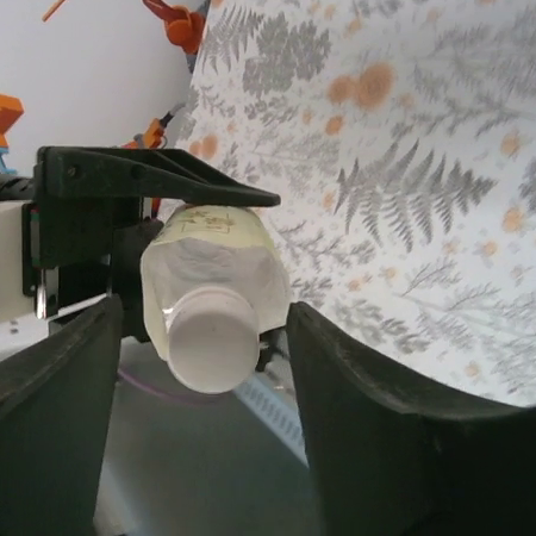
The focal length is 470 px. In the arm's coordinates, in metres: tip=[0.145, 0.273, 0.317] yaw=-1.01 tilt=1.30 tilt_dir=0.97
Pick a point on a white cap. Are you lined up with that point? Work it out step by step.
White cap: at (211, 343)
Going straight down, the gripper lands at: (204, 308)
Offset right in the picture ≈ 0.004 m
Offset up in the picture ≈ -0.011 m
Picture right, in the arm's axes = (cos(yaw), sin(yaw)) = (cos(-1.01), sin(-1.01)) = (0.532, -0.847)
Picture up, in the arm's axes = (-sin(yaw), cos(yaw)) = (0.847, 0.532)
Move = offset right * picture right + offset up * picture up = 0.004 * (0.532, -0.847) + (-0.011) * (0.847, 0.532) = (-0.007, -0.009) m
Target = tip + move = (0.145, 0.273) + (-0.007, -0.009) = (0.138, 0.264) m
Length of the move = sqrt((-0.007)^2 + (-0.009)^2) = 0.011 m
Lined up (within 0.02 m)? 0.011 < 0.02, so yes
